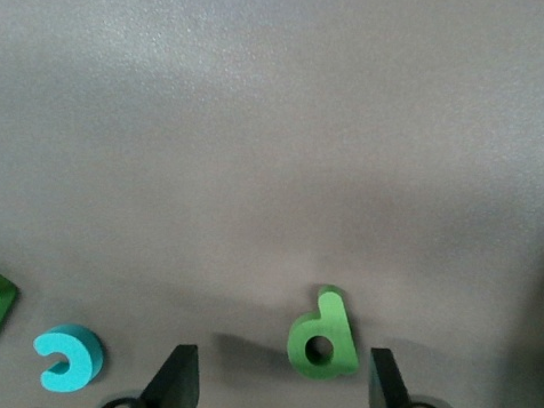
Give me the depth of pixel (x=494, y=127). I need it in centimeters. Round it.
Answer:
14cm.
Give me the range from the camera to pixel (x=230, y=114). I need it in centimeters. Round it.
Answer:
15cm.
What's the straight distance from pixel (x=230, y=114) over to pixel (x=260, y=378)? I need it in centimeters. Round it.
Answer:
10cm.
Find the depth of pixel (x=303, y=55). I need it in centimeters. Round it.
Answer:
15cm.
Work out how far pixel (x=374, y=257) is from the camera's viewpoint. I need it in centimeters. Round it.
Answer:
16cm.
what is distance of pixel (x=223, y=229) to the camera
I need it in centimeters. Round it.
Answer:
16cm.
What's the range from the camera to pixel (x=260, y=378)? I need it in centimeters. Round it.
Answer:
17cm.
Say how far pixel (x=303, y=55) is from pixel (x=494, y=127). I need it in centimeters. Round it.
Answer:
7cm.
